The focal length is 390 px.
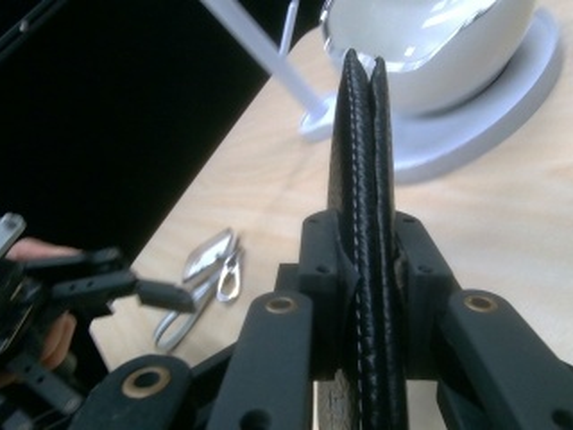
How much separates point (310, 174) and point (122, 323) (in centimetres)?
29.1

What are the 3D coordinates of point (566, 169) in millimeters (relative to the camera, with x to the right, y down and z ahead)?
(145, -24, 187)

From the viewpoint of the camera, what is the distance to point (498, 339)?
0.06 meters

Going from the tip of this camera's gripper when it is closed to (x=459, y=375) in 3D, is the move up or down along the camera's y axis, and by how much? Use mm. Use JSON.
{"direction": "down", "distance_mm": 19}

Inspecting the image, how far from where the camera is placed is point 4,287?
24.1 cm

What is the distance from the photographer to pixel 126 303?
19.82 inches

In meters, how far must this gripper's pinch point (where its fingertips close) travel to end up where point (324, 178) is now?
0.24

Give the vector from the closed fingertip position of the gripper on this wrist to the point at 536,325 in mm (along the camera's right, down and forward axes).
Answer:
(89, 39, 46)

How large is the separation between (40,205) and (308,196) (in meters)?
0.73

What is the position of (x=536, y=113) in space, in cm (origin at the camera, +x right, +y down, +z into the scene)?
(15.1, -6.1, 22.2)

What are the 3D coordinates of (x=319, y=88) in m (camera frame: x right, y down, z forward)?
(0.042, -0.156, 0.478)

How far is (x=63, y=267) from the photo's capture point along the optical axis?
269 mm

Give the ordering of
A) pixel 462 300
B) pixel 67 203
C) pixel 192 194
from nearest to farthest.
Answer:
pixel 462 300
pixel 192 194
pixel 67 203

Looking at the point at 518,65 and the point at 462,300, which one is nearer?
the point at 462,300

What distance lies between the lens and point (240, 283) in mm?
343

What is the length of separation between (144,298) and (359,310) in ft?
0.76

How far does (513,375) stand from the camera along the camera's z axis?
52 mm

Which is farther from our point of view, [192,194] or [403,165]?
[192,194]

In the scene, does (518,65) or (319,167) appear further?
(319,167)

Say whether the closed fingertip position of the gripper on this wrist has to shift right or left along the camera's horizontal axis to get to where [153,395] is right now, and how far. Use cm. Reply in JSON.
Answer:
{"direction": "left", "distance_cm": 3.8}

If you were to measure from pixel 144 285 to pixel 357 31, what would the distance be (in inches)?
9.06

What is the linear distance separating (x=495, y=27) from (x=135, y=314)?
444 mm

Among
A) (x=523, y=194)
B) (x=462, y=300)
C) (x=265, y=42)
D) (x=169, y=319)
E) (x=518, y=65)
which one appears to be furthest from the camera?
(x=169, y=319)

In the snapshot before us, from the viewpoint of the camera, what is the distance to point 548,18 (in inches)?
9.51

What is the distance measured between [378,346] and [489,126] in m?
0.20

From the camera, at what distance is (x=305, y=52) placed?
1.980ft

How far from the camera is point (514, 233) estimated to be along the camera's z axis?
0.618ft
